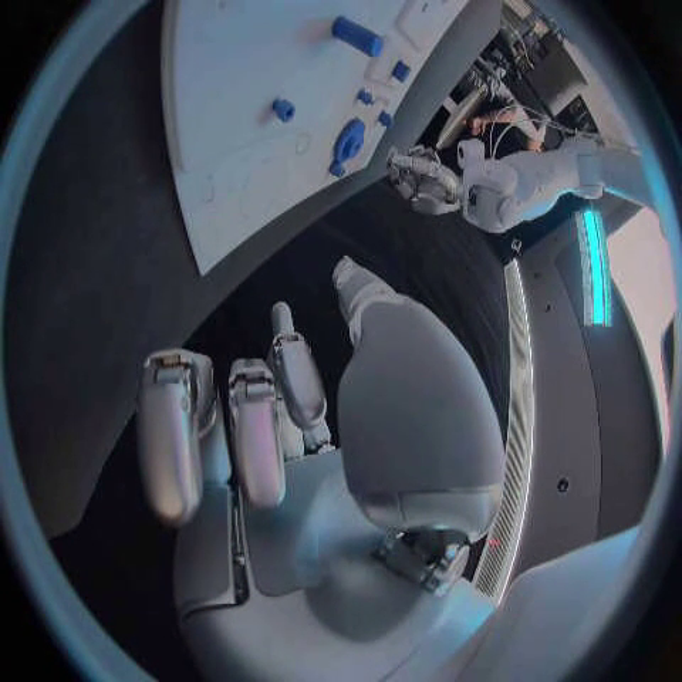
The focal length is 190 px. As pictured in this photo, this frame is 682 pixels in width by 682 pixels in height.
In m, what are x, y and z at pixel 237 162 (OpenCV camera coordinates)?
(-0.085, -0.123, 0.124)

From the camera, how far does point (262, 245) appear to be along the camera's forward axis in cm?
26.9

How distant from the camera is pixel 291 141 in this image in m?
0.155

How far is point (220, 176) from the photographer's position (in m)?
0.120

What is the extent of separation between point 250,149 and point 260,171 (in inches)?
1.15

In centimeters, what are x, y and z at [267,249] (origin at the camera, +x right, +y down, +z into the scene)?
(-11.5, -12.3, 29.5)

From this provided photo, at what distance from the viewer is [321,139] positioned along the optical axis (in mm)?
190

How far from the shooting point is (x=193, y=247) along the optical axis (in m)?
0.145

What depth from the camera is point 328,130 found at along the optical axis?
18.4cm

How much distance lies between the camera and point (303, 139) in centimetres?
16.7

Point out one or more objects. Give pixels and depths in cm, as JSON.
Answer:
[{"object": "board", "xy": [226, 144], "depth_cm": 10.0}]

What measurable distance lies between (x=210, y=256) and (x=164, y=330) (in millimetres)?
94

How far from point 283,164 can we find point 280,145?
0.083ft

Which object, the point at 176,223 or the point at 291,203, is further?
the point at 291,203

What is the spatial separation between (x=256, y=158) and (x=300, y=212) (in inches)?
6.68

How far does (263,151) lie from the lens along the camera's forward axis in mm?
137
